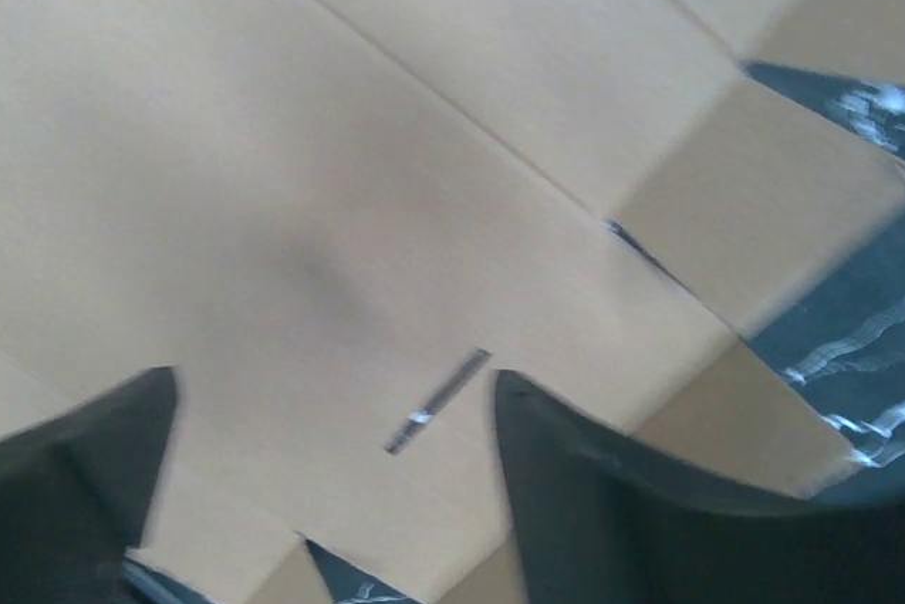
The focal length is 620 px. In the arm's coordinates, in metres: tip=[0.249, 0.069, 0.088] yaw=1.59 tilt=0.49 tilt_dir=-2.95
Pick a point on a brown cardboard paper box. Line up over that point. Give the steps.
Brown cardboard paper box: at (262, 175)
Spot straight below the gripper: (356, 276)
Error right in the picture ≈ -0.032 m
Error up in the picture ≈ 0.036 m
Picture right, in the arm's axes = (cos(yaw), sin(yaw)) = (cos(1.59), sin(1.59)) = (-0.019, 1.000)
Picture up, in the arm's axes = (-sin(yaw), cos(yaw)) = (-1.000, -0.019)
Move = error right × picture right + error up × picture up = -0.032 × (-0.019, 1.000) + 0.036 × (-1.000, -0.019) = (-0.035, -0.033) m
Target = tip + move = (0.249, 0.069) + (-0.035, -0.033) = (0.214, 0.036) m
Distance to move = √((-0.035)² + (-0.033)²) = 0.048 m
Lined up to begin with (within 0.02 m)? 0.048 ≥ 0.02, so no
